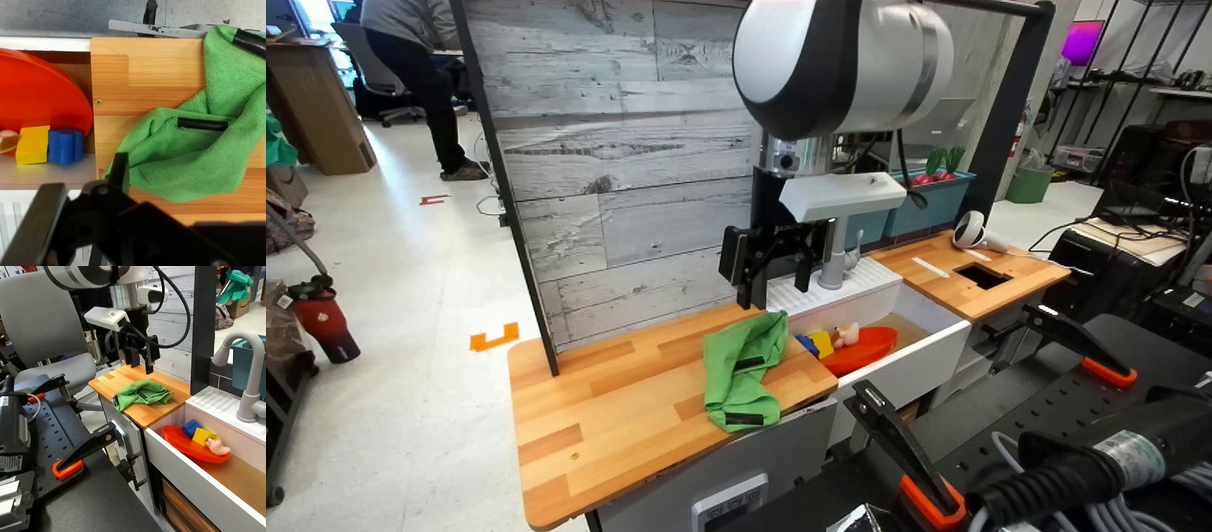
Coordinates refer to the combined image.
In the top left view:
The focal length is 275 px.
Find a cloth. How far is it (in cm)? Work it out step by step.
Pixel: (236, 94)
Edge pixels: (161, 197), (254, 34)
Span in pixels = √((254 − 161)² + (197 − 34)²) = 188 px
Real span ≈ 18.2 cm
Depth = focal length × real span / span in pixels = 275 × 18.2 / 188 = 26.6 cm
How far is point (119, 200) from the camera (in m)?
0.106
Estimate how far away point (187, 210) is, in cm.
33.0
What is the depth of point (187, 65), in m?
0.273
